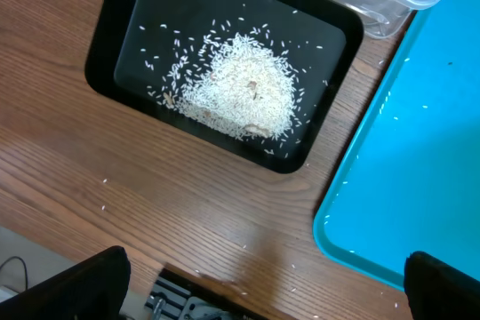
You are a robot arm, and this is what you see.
Find the depth of the black tray at pixel (x=325, y=25).
A) 15.2 cm B) 32.6 cm C) 69.7 cm
B
How far is it, along the gripper's heading, from the fingertips to the teal tray at pixel (x=440, y=190)?
A) 42.4 cm B) 23.1 cm
B
In the image from the wrist camera, what shift lines the gripper up on the black tray at pixel (x=325, y=25)?
A) left 6.5 cm, up 6.7 cm B) right 6.5 cm, up 6.7 cm C) left 6.5 cm, down 6.7 cm D) right 6.5 cm, down 6.7 cm
B
Is the teal tray at pixel (x=440, y=190) sitting left or right of the fingertips?
A) left B) right
B
